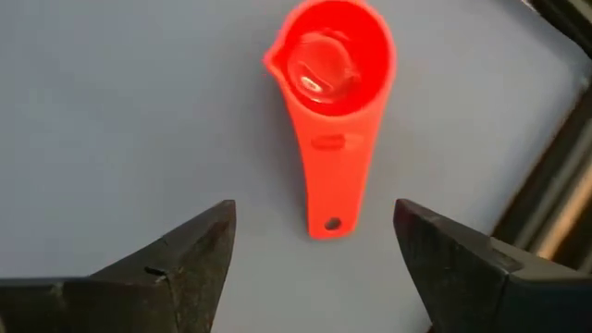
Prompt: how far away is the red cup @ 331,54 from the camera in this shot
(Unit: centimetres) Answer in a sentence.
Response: The distance from the camera to the red cup @ 331,54 is 17.9 cm.

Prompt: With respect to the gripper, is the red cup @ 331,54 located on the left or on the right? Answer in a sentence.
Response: To center on the red cup @ 331,54, the arm must translate right.

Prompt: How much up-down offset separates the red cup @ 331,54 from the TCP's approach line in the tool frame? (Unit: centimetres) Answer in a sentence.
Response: The gripper's vertical error to the red cup @ 331,54, expressed in its own frame, is 5.6 cm up.

